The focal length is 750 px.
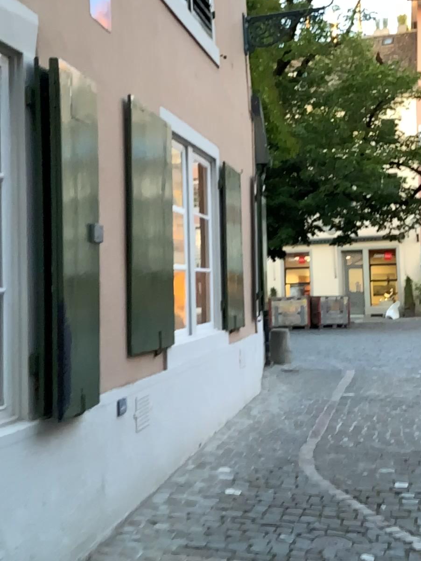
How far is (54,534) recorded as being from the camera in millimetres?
3190

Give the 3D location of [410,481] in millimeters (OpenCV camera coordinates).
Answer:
(1206, 1205, 4504)

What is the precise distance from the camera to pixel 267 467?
4805 mm

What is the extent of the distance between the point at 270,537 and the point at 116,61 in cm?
262

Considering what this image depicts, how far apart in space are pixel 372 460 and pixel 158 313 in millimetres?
1743

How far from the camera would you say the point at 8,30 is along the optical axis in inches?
116

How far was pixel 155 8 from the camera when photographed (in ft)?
16.1

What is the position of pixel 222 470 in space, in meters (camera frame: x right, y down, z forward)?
(0.08, 1.19, 4.74)

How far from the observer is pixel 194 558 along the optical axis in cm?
344

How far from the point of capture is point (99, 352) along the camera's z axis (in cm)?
353

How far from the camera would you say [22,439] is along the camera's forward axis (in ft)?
9.69

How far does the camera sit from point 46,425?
3.15 metres

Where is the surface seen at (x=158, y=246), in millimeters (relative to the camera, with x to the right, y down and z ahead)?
(-315, -208, 4613)

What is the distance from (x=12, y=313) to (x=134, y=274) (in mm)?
1153

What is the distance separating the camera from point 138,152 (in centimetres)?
432
